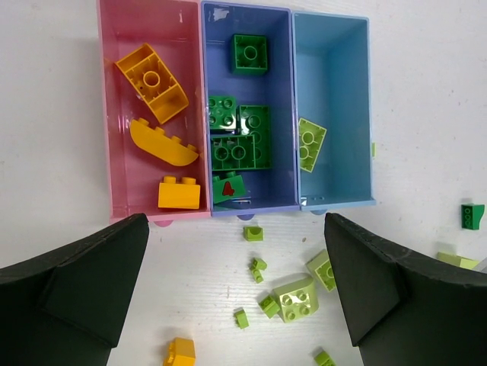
Find which of the periwinkle bin @ 221,76 and the light blue bin @ 335,69 is closer to the robot's fingertips. The periwinkle bin, it's closer.
Need depth of the pink bin @ 179,38 from the camera. I'd estimate 281 millimetres.
Where does the pink bin @ 179,38 sit laterally compared with the fingertips? Looks like 57 millimetres to the left.
